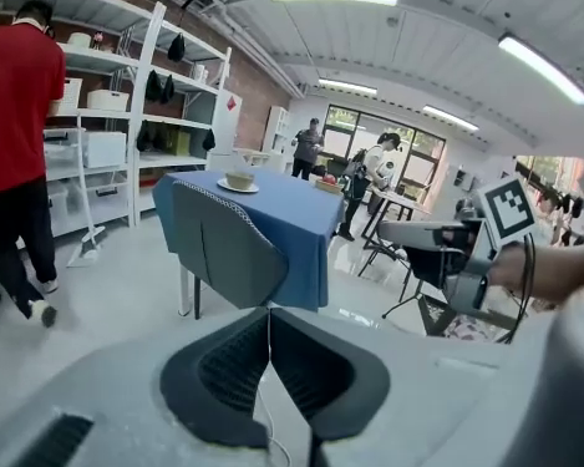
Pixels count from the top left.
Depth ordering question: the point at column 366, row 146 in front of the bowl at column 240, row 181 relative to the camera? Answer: no
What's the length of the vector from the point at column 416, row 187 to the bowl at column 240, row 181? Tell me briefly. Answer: Estimated: 18.6 feet.
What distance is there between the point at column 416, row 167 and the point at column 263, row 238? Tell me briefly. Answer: 18.7 feet or so.
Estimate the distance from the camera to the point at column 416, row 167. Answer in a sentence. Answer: It's roughly 15.0 feet from the lens.
